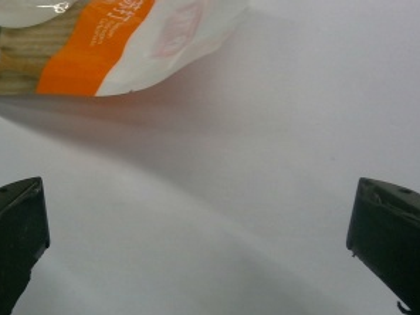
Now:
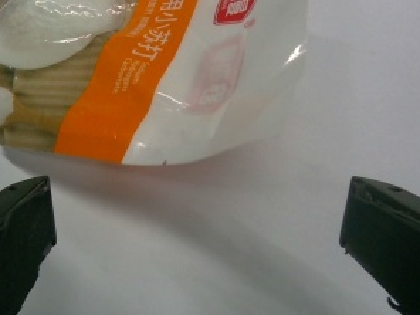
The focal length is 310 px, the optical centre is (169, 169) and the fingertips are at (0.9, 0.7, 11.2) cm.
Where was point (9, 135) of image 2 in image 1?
out of view
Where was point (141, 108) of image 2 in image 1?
[113, 56]
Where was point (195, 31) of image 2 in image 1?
[163, 1]
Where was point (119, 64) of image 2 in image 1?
[96, 23]
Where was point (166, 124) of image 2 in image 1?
[134, 66]
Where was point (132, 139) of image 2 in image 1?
[105, 78]
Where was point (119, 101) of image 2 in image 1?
[95, 51]
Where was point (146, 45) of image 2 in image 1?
[121, 10]
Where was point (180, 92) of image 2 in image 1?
[148, 44]
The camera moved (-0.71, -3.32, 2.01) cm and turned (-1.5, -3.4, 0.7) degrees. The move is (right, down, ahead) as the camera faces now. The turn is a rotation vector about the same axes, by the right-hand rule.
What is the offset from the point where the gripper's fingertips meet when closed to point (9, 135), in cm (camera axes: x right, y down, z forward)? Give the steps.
In image 1: out of view, so can't triangulate
Depth by eye ≈ 15.2 cm
Right of the camera = (x - centre x) * depth / focal length = (9 - 169) * 15.2 / 310 = -7.8 cm
Down from the camera = (y - centre y) * depth / focal length = (135 - 169) * 15.2 / 310 = -1.7 cm
From the fingertips = (right, down, depth) - fingertips = (-7.8, -1.7, 15.2) - (0.9, 0.7, 11.2) = (-8.7, -2.4, 4.0) cm
Would closing now pinch that exact spot? no
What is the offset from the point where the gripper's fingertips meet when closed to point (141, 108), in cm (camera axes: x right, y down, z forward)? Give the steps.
In image 1: (113, 56)
Lens distortion: small
Without the rotation = (113, 56) rotated by (1.5, 3.4, -0.7) degrees = (130, 48)
Shift in y = 48 - 108 = -60 px
Pixels from centre = 48 - 169 = -121 px
Depth = (focal length * move down - pixels from centre * move ahead) / shift = (310 * (-3.32) - (-121) * 2.01) / (-60) = (-1029.2 - (-243.21)) / (-60) = -785.99 / (-60) = 13.1 cm
Right of the camera = (x - centre x) * depth / focal length = (141 - 169) * 13.1 / 310 = -1.2 cm
Down from the camera = (y - centre y) * depth / focal length = (108 - 169) * 13.1 / 310 = -2.6 cm
From the fingertips = (right, down, depth) - fingertips = (-1.2, -2.6, 13.1) - (0.9, 0.7, 11.2) = (-2.1, -3.3, 1.9) cm
Would closing now pinch that exact spot? no
